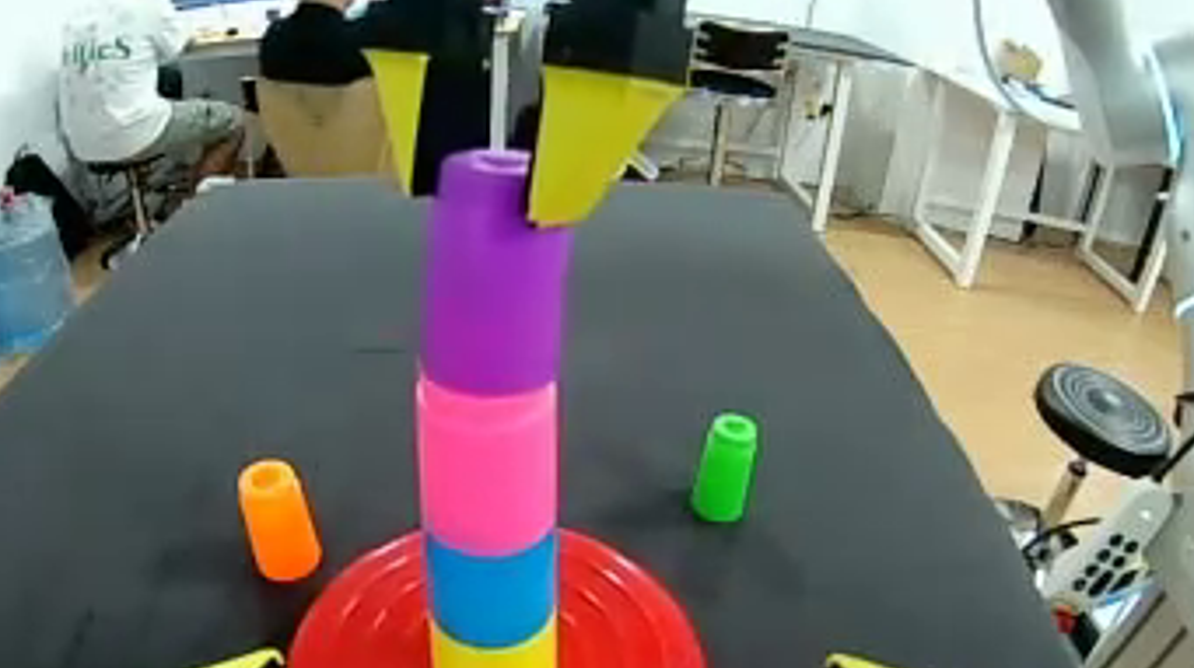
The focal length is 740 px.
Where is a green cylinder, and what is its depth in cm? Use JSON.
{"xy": [733, 442], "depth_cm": 35.0}
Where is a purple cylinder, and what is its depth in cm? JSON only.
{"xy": [491, 267], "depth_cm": 16.6}
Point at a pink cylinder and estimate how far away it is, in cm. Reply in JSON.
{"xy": [484, 449], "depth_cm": 18.9}
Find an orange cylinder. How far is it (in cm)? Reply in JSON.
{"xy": [281, 529], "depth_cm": 31.6}
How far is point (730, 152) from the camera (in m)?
3.130
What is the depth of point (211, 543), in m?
0.346
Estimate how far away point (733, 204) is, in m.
0.803
